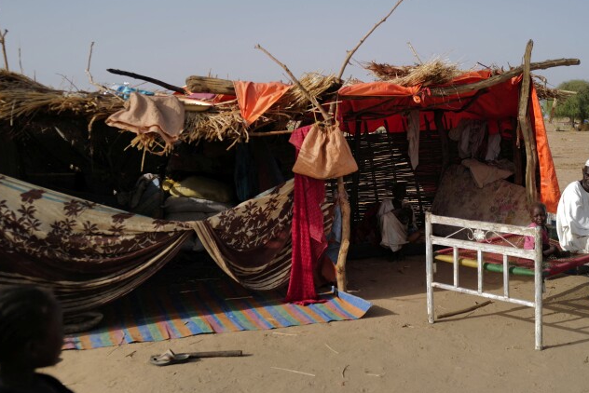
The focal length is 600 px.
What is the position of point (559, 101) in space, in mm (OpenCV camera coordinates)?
(3391, -1221, 7371)

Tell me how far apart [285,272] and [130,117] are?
2209 millimetres

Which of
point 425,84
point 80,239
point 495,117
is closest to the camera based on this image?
point 80,239

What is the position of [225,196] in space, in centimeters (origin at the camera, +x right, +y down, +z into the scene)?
(-82, 0, 722)

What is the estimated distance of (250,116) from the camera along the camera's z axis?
5.84 m

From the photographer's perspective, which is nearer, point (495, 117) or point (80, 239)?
point (80, 239)

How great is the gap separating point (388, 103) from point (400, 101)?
0.23 m

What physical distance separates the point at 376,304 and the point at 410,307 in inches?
13.7

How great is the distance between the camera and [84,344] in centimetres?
517

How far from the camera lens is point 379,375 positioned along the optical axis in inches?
174

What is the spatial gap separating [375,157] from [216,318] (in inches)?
154

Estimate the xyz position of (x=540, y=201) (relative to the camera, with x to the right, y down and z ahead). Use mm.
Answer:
(2867, 61, 6781)

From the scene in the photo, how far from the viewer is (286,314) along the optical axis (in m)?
5.91

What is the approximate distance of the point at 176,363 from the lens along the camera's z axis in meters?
4.76

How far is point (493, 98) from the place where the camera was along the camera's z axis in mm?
7610

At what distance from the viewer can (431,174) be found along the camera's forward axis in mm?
8937

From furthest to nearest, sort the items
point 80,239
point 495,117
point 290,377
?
point 495,117, point 80,239, point 290,377

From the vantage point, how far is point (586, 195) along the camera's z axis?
5.78m

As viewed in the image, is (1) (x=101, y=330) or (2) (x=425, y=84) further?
(2) (x=425, y=84)

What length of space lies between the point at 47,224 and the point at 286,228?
7.41ft

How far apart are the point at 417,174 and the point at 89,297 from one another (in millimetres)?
5105

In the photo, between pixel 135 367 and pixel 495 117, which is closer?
pixel 135 367

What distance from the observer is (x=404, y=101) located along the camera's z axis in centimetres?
715
